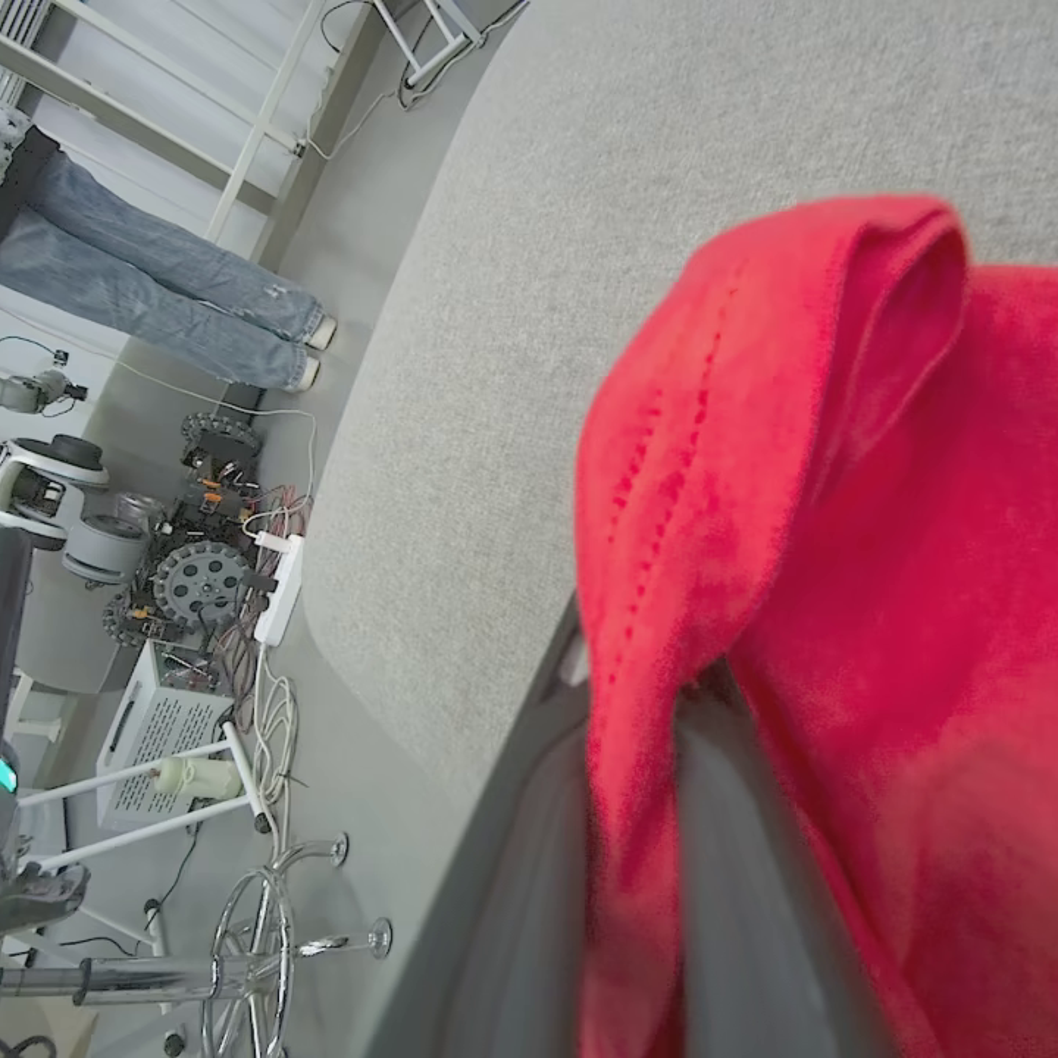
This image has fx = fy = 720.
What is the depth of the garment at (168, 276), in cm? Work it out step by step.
Real size ≈ 29.2 cm
Opposite edges: (136, 335), (192, 235)
Apparent size = √((192 − 136)² + (335 − 235)²) = 115 px
Depth = focal length × real size ÷ apparent size = 720 × 29.2 ÷ 115 = 182.8 cm
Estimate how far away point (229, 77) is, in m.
2.519
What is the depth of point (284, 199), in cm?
273.2
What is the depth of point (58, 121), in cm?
227.8
